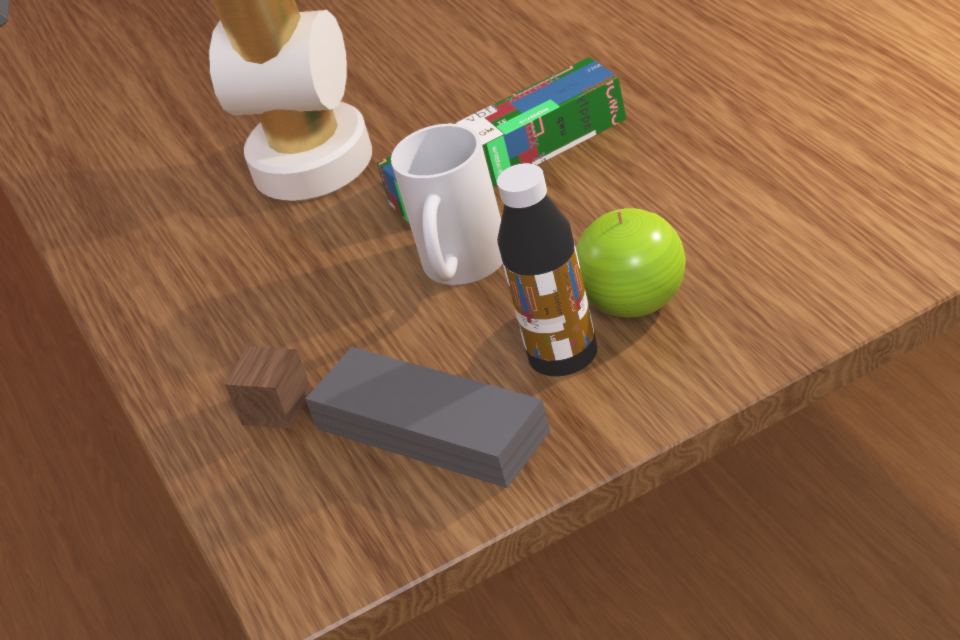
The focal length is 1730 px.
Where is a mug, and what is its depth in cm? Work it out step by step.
Position in the image: (449, 202)
Opposite edges: (429, 127), (470, 282)
Apparent size = √((470 − 429)² + (282 − 127)²) = 160 px
True size ≈ 11.8 cm
Distance from the camera = focal length × true size ÷ apparent size = 1730 × 11.8 ÷ 160 = 127.6 cm
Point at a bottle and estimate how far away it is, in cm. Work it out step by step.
Position in the image: (543, 275)
Opposite edges: (507, 278), (577, 261)
Apparent size = √((577 − 507)² + (278 − 261)²) = 72 px
True size ≈ 4.7 cm
Distance from the camera = focal length × true size ÷ apparent size = 1730 × 4.7 ÷ 72 = 112.9 cm
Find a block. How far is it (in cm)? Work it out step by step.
Position in the image: (268, 387)
Opposite edges: (225, 384), (311, 390)
Apparent size = √((311 − 225)² + (390 − 384)²) = 86 px
True size ≈ 6.4 cm
Distance from the camera = focal length × true size ÷ apparent size = 1730 × 6.4 ÷ 86 = 128.7 cm
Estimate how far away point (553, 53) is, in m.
1.504
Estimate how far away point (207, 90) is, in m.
1.582
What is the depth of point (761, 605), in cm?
199.7
